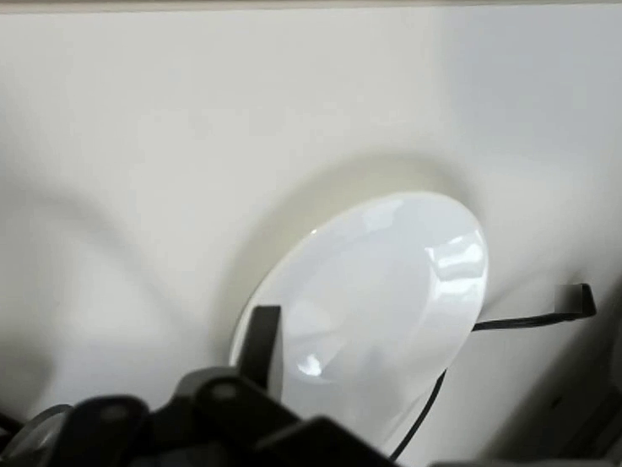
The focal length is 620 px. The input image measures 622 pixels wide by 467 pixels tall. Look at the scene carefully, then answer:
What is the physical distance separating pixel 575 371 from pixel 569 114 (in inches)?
10.22

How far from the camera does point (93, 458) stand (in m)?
0.10

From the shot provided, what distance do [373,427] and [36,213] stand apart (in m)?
0.25

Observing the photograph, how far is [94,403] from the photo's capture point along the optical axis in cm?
10.8

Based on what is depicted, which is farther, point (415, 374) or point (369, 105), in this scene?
point (415, 374)

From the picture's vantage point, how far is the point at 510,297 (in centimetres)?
42.1

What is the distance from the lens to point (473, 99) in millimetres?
320

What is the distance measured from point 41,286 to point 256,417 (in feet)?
0.58

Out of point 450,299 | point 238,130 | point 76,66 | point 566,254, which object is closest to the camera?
point 76,66

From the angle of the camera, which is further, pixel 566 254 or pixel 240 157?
pixel 566 254

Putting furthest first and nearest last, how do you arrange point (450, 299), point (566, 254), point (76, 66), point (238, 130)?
point (566, 254), point (450, 299), point (238, 130), point (76, 66)

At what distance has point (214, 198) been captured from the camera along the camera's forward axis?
0.896 ft

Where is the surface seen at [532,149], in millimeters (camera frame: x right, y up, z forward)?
(130, 49, 361)

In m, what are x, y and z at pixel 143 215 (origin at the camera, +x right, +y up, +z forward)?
(-0.070, 0.007, 0.260)

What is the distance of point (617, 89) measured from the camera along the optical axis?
1.222 ft

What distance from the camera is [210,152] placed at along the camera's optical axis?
0.860ft

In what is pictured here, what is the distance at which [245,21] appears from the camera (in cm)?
24.4

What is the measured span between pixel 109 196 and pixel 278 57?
0.09 metres

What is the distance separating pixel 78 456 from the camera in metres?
0.10

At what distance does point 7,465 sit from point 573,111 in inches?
13.43

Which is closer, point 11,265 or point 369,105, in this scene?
point 11,265

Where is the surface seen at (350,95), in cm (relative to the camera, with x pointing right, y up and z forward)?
(1.8, 6.3, 28.3)

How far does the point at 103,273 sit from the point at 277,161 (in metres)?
0.09
